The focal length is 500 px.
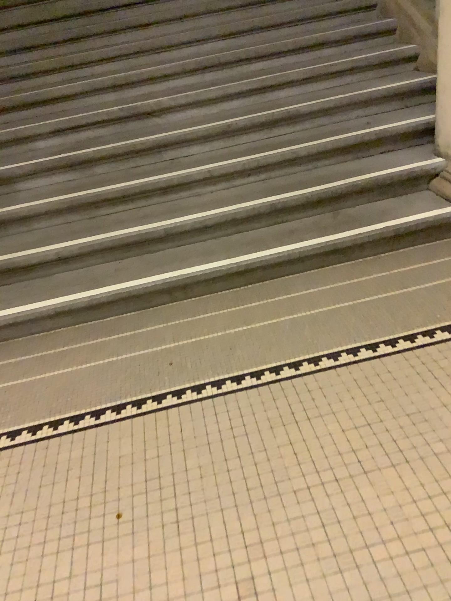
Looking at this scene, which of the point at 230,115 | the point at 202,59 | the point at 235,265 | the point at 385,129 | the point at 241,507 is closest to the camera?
the point at 241,507

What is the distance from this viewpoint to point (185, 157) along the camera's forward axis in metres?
3.09

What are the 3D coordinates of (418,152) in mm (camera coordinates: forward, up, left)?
(2873, 814, -1115)

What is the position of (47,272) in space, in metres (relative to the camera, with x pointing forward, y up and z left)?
(2.69, 0.12, 0.96)

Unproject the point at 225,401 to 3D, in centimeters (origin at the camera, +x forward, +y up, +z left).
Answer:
(188, -40, 0)

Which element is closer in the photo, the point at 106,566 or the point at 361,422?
the point at 106,566

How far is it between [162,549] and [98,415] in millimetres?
653

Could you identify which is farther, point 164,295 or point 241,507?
point 164,295

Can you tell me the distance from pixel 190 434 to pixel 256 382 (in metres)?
0.34

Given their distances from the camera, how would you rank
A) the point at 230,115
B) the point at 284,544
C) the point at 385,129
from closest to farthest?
the point at 284,544 < the point at 385,129 < the point at 230,115

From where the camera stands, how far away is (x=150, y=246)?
274 centimetres

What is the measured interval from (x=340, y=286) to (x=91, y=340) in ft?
4.06

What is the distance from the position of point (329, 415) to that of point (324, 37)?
294cm

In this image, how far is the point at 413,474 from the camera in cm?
146

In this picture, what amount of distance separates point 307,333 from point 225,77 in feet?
7.19

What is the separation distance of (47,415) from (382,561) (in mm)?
1320

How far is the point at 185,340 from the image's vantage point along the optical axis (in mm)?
2277

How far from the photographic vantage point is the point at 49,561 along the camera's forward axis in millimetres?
1422

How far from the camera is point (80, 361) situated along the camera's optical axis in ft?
7.43

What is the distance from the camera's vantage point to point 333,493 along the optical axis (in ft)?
4.78

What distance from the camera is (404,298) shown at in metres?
2.26

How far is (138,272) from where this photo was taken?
2.60 metres

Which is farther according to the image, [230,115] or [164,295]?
[230,115]
